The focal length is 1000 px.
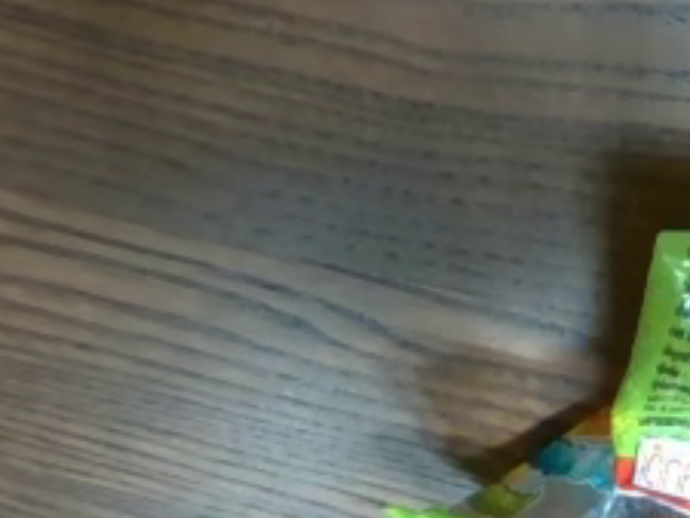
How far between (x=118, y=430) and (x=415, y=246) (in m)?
0.09

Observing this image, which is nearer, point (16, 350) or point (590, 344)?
point (590, 344)

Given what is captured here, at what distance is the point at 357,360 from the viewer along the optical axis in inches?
8.87

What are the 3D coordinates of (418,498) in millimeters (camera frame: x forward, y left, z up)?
(238, -18, -57)

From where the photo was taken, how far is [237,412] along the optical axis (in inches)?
9.31

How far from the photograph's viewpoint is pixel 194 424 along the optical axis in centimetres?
24.0

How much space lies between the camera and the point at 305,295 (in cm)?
22.1

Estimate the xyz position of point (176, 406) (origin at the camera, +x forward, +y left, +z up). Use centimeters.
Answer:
(23.8, 3.9, -3.4)

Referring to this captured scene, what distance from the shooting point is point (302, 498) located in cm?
24.3

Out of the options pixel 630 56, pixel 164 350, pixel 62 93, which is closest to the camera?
pixel 630 56

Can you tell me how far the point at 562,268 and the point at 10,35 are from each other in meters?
0.12

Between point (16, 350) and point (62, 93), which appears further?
point (16, 350)

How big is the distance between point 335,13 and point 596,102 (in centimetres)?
5.4

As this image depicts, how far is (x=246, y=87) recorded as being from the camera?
204 mm

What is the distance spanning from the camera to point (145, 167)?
215 mm

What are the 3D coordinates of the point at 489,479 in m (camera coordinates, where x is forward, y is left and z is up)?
(0.233, -0.034, -0.052)

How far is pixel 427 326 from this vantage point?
0.719 ft

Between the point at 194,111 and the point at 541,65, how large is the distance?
71 millimetres

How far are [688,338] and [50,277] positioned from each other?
0.466 feet

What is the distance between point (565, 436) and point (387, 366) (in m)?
0.04

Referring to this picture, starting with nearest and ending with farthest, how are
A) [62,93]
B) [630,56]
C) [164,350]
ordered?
[630,56], [62,93], [164,350]

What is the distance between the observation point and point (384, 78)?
7.81 inches

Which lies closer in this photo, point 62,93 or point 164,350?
point 62,93
